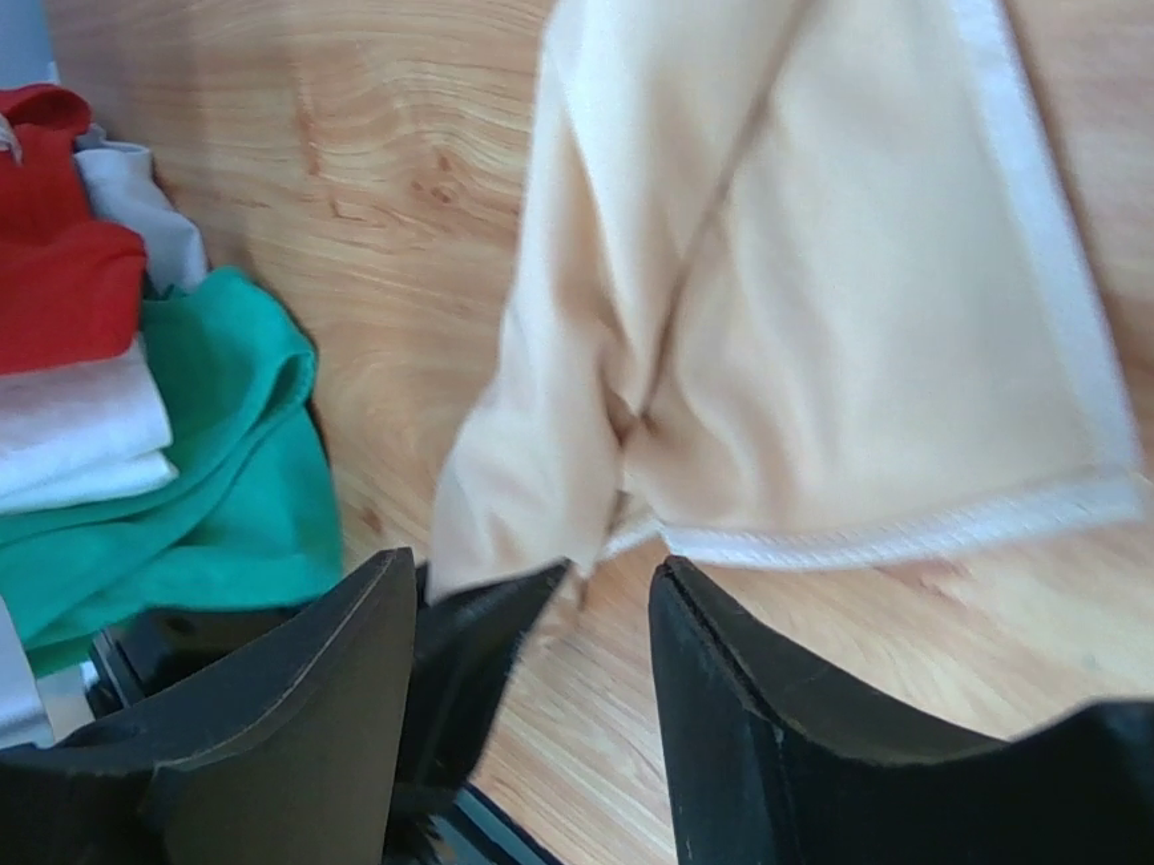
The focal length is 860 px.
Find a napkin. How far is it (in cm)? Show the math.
Location: (831, 296)
Opposite edges: (508, 296), (1083, 254)
Apparent span = sqrt((1083 - 508)**2 + (296 - 254)**2) = 577 px
Real span ~ 13.3 cm
Distance = focal length * real span / apparent span = 860 * 13.3 / 577 = 19.8 cm
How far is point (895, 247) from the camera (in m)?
0.182
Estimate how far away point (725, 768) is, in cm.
8.8
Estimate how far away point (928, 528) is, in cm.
19.5
